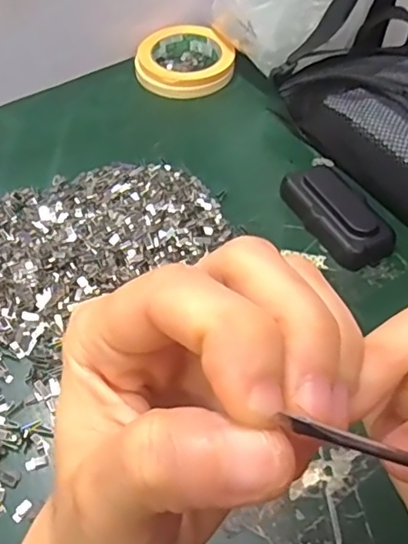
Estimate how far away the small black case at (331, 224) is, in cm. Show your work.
Edges: (294, 171), (378, 262)
True span ≈ 10.5 cm
Span in pixels = √((378 - 294)² + (262 - 171)²) = 124 px
Focal length ≈ 550 px
Depth = focal length × true span / span in pixels = 550 × 10.5 / 124 = 46.6 cm
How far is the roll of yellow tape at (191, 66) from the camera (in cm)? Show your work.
Edges: (134, 62), (235, 62)
True span ≈ 11.2 cm
Span in pixels = 235 - 134 = 101 px
Depth = focal length × true span / span in pixels = 550 × 11.2 / 101 = 61.0 cm
